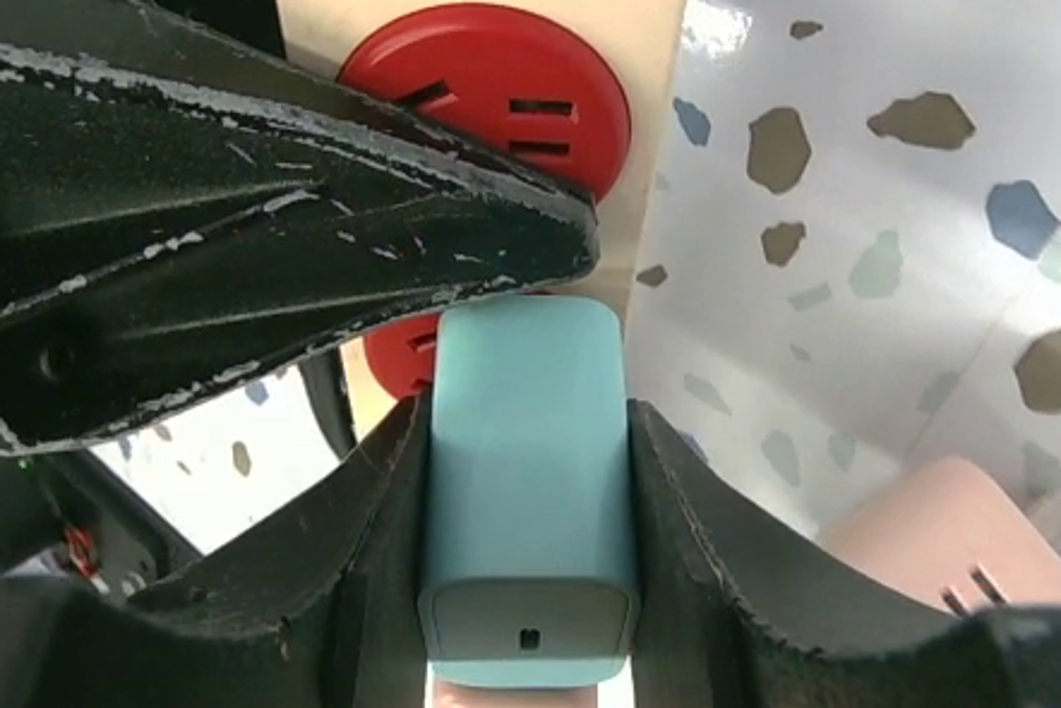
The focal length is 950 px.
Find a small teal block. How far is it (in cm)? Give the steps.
Position in the image: (529, 596)
Endpoints: (428, 492), (630, 492)
Span in the image = 630 - 428 = 202 px
Physical span ≈ 2.2 cm
Depth = focal length × physical span / span in the image = 950 × 2.2 / 202 = 10.3 cm
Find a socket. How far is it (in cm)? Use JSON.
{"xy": [944, 536], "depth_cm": 16.8}
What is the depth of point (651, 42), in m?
0.104
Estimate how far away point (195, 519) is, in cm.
44.9
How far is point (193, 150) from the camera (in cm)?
10.0
